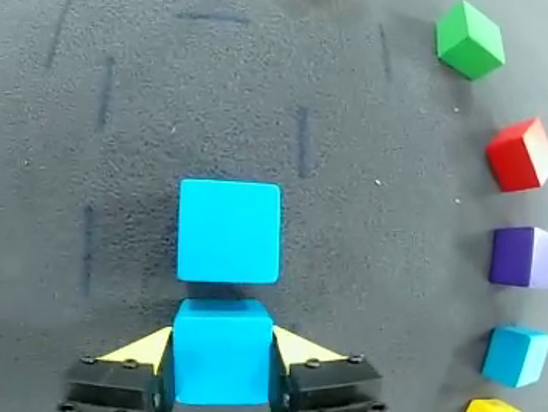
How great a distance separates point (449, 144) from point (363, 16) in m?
0.081

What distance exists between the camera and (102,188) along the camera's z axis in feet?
0.373

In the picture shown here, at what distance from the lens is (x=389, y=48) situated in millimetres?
150

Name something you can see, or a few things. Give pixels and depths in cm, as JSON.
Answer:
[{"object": "light-blue cube", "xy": [222, 358], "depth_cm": 8.9}]

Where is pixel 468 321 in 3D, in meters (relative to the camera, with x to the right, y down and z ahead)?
(0.108, 0.061, 0.147)

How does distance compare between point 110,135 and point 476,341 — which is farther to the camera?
point 476,341

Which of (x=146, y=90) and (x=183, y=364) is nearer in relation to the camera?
(x=183, y=364)

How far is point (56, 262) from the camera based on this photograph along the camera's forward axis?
0.349 feet

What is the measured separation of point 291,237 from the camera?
128 millimetres

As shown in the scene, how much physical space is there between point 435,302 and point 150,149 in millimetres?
148

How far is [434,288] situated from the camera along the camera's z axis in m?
0.142

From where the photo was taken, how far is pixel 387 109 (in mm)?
145

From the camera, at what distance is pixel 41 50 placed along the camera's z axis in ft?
0.364

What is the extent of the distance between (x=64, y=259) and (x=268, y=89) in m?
0.110

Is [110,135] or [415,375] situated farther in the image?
[415,375]

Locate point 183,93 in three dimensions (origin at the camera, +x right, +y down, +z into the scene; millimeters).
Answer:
(-36, -46, 124)

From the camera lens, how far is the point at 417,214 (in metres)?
0.143

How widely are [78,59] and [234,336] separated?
0.131m
